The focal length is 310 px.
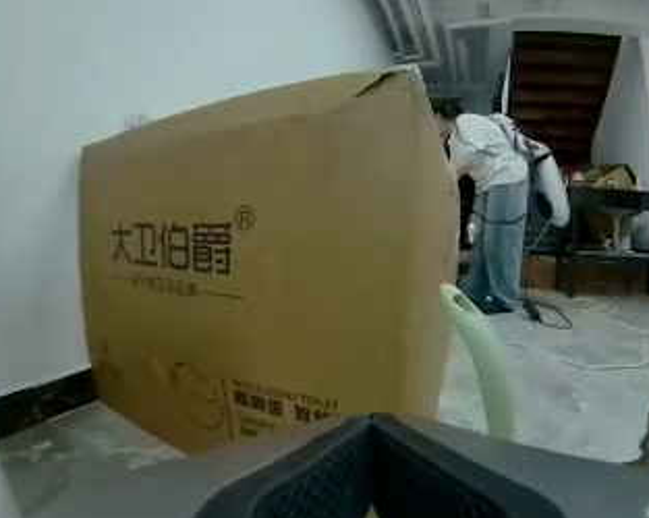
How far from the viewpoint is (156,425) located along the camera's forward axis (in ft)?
1.97

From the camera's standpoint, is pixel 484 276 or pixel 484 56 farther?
pixel 484 56

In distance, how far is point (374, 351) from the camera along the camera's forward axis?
1.213ft

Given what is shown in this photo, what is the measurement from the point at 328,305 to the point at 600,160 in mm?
4480

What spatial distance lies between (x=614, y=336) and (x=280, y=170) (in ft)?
5.13

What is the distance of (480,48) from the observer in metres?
2.79

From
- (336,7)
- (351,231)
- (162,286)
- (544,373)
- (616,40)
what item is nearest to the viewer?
(351,231)

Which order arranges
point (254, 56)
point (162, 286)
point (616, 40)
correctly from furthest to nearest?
point (616, 40), point (254, 56), point (162, 286)

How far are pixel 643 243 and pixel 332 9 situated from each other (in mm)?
3093

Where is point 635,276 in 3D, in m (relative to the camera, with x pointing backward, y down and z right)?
(-1.789, 0.139, 2.477)

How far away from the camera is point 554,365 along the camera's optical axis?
2.850 ft

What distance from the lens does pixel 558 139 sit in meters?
3.34

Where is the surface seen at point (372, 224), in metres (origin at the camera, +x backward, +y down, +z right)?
(-0.358, -0.040, 0.055)

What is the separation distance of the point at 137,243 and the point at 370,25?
2.76 m

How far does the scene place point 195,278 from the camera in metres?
0.48

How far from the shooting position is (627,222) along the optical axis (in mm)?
1826

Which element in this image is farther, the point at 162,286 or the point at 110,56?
the point at 110,56

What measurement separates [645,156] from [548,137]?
4.935 feet

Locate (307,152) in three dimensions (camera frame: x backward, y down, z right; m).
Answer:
(-0.384, -0.134, -0.023)

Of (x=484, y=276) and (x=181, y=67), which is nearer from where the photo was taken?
(x=181, y=67)

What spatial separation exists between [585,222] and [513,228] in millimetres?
1223

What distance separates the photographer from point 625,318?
1253mm

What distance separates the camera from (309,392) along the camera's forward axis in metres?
0.41
